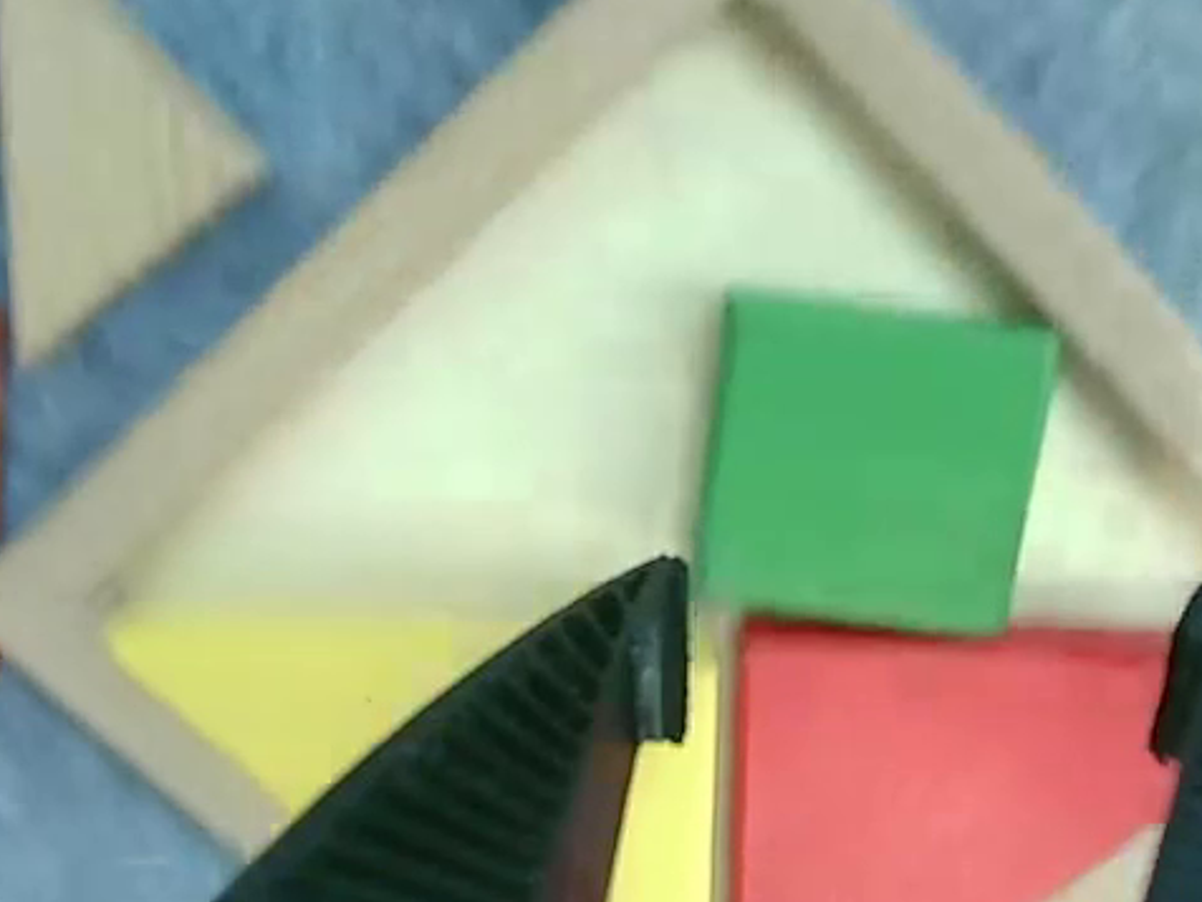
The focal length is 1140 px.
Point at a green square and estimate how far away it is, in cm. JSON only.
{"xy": [874, 458], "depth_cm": 12.2}
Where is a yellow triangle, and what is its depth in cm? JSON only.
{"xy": [306, 698], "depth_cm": 12.7}
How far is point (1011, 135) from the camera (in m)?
0.118
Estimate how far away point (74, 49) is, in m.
0.112
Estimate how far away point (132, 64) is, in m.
0.113
